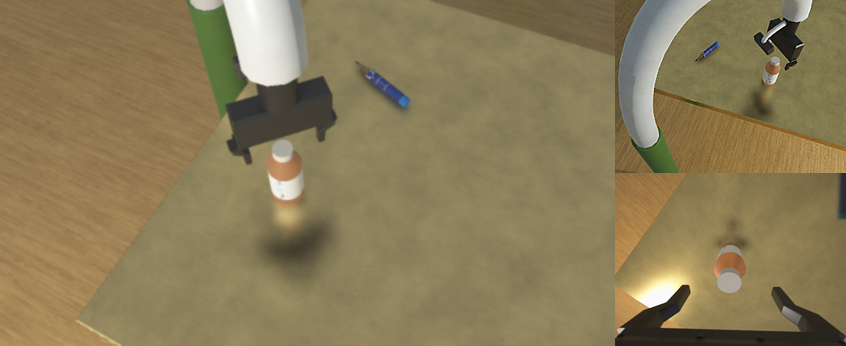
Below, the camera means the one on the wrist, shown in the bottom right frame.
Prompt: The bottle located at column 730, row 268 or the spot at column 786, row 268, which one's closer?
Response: the bottle located at column 730, row 268

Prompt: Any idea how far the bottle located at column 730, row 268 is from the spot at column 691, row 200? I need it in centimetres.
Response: 16.9 cm

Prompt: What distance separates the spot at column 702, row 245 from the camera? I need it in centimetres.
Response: 21.6 cm

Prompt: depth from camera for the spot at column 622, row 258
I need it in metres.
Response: 1.042 m

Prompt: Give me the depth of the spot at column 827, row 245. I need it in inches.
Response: 8.3 in

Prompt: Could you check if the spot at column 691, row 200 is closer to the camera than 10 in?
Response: yes

